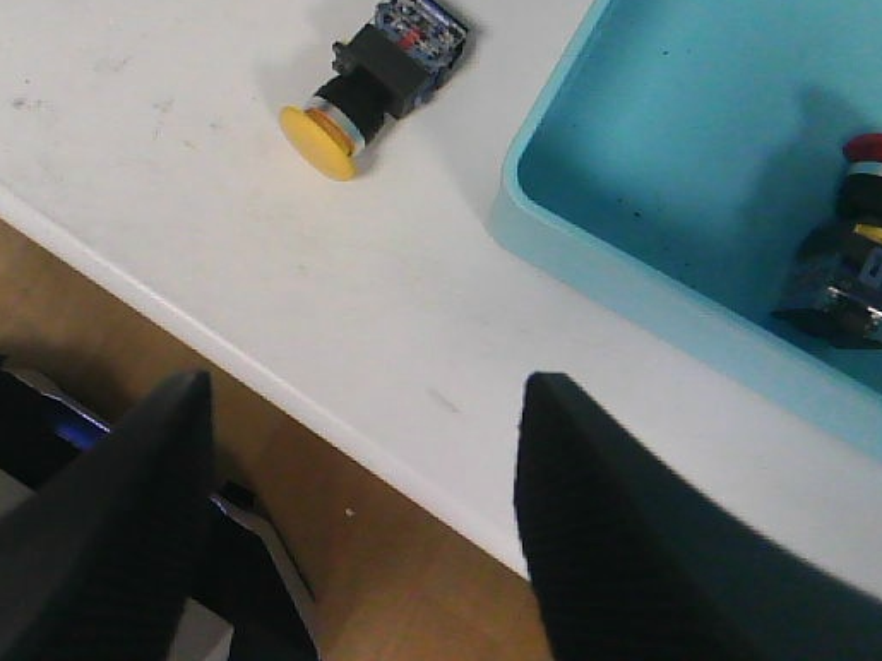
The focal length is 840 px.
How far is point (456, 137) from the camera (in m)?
0.346
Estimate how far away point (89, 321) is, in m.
1.039
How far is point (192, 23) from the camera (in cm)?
35.3
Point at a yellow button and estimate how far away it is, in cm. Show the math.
Location: (319, 142)
Edge pixels: (285, 108), (352, 175)
Span in the image = √((352 − 285)² + (175 − 108)²) = 95 px
Real span ≈ 3.5 cm
Distance from the camera = focal length × real span ÷ span in the image = 840 × 3.5 ÷ 95 = 30.9 cm
